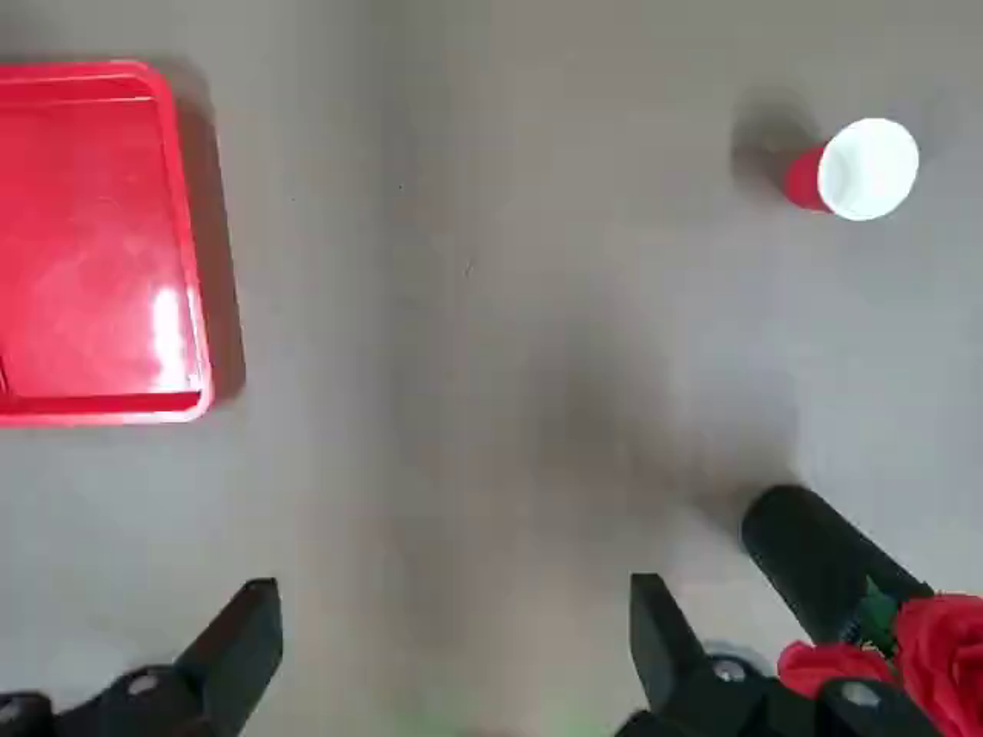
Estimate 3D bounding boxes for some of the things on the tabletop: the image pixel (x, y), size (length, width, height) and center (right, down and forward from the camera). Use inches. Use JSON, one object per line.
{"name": "red paper cup", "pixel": [868, 168], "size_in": [3.1, 3.0, 2.9], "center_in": [11.9, -6.6, 20.0]}

